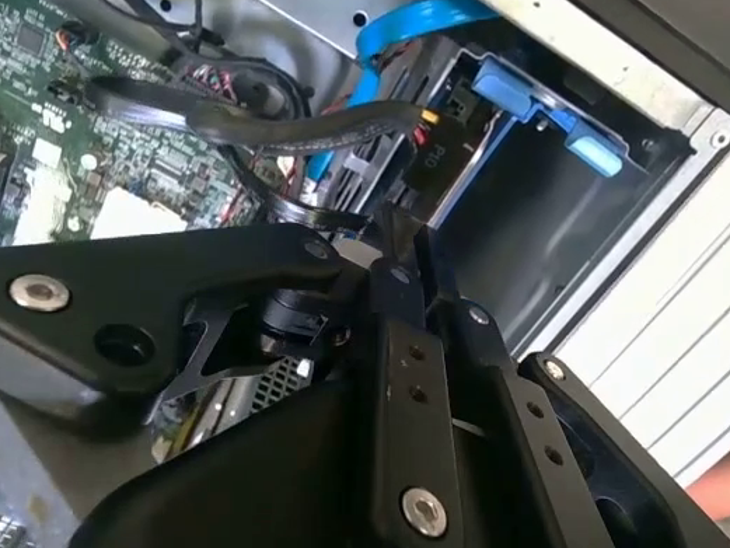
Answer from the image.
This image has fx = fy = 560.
which one is more distant the spot at pixel (234, 484) or the spot at pixel (635, 362)
The spot at pixel (635, 362)
The spot at pixel (129, 374) and the spot at pixel (481, 422): which is further from the camera?
The spot at pixel (481, 422)
Which object, the spot at pixel (376, 178) or the spot at pixel (566, 482), has more distance to the camera?
The spot at pixel (376, 178)
What's the camera's distance to the spot at pixel (373, 405)? Give it in meters. Roughly is fine.
0.08m
